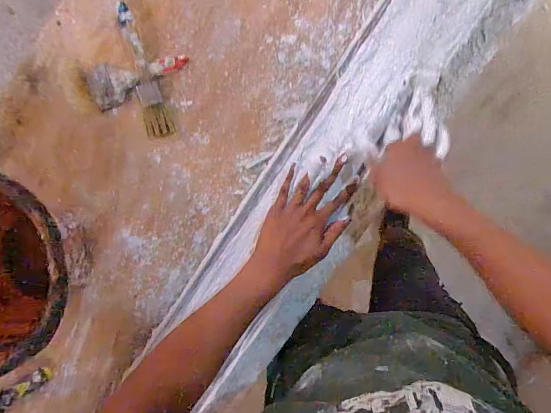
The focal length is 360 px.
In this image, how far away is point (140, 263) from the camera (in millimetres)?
613

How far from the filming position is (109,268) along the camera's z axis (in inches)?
24.35

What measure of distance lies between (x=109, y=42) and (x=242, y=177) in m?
0.28

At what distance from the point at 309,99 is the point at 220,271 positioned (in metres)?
0.30

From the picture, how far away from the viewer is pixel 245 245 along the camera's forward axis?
547 millimetres

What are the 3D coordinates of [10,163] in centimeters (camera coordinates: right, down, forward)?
(-41.4, -6.7, 59.6)

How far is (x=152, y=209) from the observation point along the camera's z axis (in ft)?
1.97

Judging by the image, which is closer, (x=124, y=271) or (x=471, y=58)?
(x=471, y=58)

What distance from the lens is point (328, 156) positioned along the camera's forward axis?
1.700 feet

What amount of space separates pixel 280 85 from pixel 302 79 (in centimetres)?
3.7

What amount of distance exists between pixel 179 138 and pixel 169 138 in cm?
1.6

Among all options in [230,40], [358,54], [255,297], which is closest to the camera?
[255,297]

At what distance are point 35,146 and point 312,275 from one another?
48.7 cm

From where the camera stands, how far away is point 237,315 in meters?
0.45

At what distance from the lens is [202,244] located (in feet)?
1.95

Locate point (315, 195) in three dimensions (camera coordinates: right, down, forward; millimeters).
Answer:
(56, -15, 508)

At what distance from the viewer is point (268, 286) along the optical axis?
18.76 inches

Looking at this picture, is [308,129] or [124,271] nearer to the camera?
[308,129]

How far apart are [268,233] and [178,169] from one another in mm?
197

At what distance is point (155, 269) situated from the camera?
612 mm

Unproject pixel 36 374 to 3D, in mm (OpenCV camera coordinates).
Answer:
(-390, 275, 605)

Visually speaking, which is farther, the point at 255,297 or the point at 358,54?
the point at 358,54

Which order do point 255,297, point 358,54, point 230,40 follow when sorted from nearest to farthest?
point 255,297, point 358,54, point 230,40
